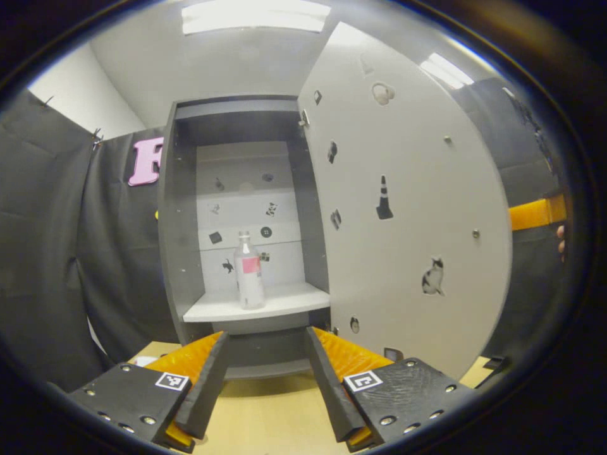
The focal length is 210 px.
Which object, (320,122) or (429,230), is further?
(320,122)

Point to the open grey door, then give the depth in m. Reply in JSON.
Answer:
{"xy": [408, 208], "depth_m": 0.220}

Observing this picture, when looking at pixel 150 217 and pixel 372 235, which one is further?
pixel 150 217

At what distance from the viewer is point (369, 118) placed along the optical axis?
0.25m

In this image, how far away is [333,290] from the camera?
430 mm

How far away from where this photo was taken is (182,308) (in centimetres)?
37.1

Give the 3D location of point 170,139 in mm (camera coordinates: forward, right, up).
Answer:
(386, -326, 263)

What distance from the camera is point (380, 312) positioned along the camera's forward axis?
27.3 centimetres

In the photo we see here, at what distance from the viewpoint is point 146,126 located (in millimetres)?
2108

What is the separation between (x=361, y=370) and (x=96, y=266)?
47.05 inches

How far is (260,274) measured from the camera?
0.45m

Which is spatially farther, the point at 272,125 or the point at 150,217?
the point at 150,217

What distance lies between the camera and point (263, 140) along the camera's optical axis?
76.8 cm

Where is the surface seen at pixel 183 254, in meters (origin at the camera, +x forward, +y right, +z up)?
(0.459, -0.313, -0.083)

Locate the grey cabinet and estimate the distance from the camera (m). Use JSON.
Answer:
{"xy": [179, 222], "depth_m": 0.456}

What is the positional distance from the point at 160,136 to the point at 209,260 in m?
0.97

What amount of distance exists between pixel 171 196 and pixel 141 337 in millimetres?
924

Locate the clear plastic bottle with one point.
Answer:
(248, 270)

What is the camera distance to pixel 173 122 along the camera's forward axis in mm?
398

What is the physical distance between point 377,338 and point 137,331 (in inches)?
43.18
